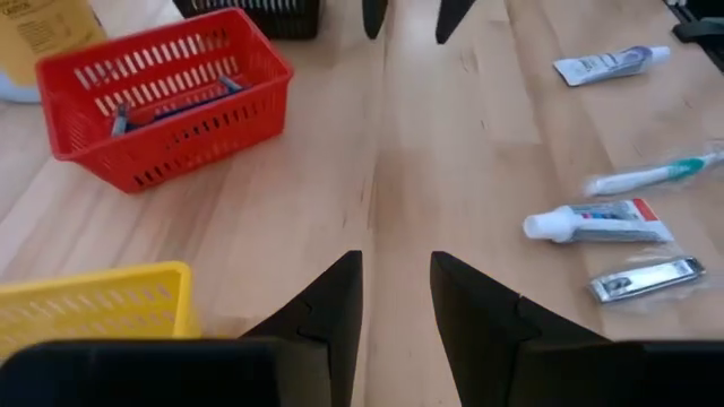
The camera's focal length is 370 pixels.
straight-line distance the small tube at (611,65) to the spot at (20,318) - 467 millimeters
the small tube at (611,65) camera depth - 340 millimeters
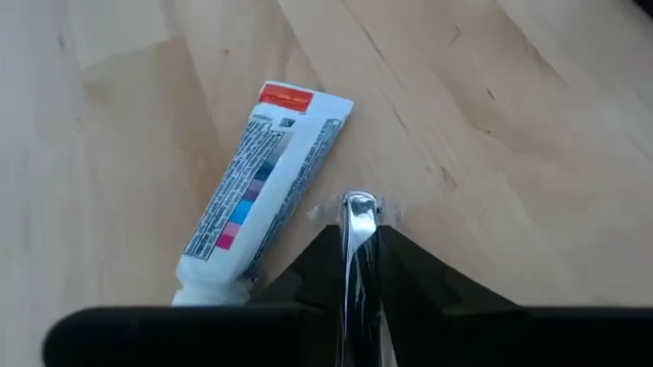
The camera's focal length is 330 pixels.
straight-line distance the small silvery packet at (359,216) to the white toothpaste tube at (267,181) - 28 millimeters
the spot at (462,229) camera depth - 100 millimeters
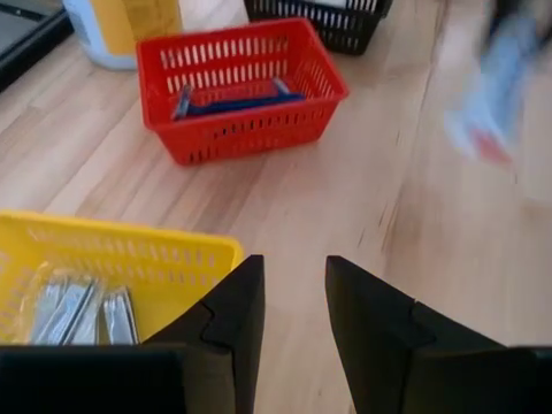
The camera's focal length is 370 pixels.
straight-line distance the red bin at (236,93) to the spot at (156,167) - 109 millimeters
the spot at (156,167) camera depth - 307 millimeters
